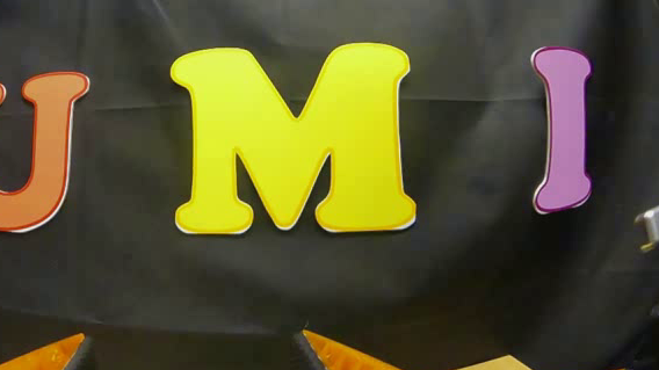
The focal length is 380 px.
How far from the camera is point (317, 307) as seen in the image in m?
0.498

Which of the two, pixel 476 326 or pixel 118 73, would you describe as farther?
pixel 476 326

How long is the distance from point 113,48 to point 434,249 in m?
0.576

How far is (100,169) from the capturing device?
1.381 feet

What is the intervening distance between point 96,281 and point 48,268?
0.080m

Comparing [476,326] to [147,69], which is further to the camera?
[476,326]

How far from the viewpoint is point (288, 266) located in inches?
19.05

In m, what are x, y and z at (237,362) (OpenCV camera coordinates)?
(-0.117, 0.306, 0.491)

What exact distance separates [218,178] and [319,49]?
24.1 cm

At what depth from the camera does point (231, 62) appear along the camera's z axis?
17.83 inches

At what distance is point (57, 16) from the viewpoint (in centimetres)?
38.7

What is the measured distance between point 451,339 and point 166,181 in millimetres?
569

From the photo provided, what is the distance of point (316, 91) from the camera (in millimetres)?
478

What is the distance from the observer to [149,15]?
43.1 cm

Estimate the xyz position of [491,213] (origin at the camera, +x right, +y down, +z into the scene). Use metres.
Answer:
(0.271, 0.054, 0.569)

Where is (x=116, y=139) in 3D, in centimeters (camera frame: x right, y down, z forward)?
(-27.7, -6.8, 42.6)

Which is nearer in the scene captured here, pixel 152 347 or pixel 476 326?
pixel 152 347

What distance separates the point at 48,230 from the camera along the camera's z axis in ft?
1.312

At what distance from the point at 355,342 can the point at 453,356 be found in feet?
0.768

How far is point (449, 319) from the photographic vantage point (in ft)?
1.923

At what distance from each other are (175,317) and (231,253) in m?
0.133
